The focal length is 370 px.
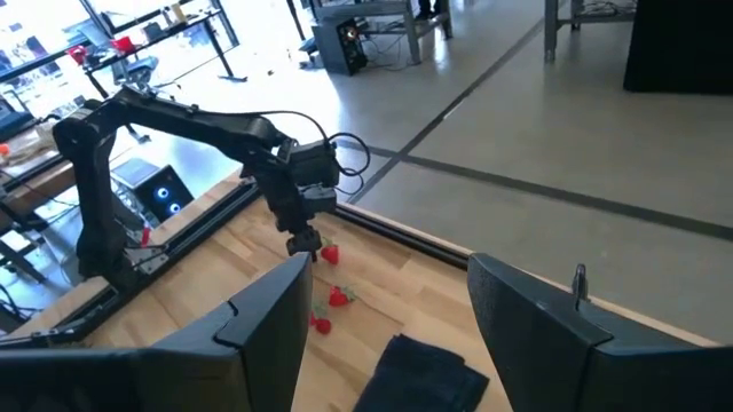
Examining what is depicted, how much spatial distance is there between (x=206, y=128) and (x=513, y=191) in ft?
5.711

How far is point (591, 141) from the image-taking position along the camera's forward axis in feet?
6.828

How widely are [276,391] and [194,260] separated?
82.6 centimetres

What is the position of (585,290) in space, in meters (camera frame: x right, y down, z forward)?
(0.290, 0.113, 0.485)

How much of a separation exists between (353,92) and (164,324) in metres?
3.050

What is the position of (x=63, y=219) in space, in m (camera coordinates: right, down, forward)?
(-2.283, 0.119, 2.804)

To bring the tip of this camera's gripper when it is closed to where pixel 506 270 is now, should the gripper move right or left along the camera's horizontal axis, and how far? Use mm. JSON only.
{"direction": "right", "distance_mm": 25}

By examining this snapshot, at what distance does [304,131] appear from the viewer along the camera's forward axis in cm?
313.7

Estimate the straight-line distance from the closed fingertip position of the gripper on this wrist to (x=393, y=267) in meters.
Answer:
0.542

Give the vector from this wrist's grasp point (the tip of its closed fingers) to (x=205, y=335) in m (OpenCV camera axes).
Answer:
(-0.036, 0.003, -0.050)

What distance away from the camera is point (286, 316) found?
76 millimetres

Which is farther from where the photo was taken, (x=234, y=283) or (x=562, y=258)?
(x=562, y=258)

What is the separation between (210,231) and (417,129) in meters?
2.034

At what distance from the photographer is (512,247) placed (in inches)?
66.34

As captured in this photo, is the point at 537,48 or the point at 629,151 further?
the point at 537,48

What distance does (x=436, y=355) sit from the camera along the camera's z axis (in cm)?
49.0

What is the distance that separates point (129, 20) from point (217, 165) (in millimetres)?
2383

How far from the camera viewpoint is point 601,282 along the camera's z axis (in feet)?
4.755

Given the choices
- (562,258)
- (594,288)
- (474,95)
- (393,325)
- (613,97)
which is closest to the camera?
(393,325)

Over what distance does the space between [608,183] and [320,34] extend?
295.7cm

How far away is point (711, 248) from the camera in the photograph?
1425mm

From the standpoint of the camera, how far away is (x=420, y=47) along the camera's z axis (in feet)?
12.483

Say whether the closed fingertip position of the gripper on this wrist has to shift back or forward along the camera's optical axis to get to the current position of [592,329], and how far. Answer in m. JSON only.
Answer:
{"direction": "back", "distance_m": 0.045}

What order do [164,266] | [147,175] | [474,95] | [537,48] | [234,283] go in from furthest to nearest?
1. [537,48]
2. [474,95]
3. [147,175]
4. [164,266]
5. [234,283]

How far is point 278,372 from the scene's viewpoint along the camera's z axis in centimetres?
7.3

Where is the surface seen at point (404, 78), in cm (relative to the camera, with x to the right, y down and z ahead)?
(36.4, -113.4, 337.8)

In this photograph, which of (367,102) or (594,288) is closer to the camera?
(594,288)
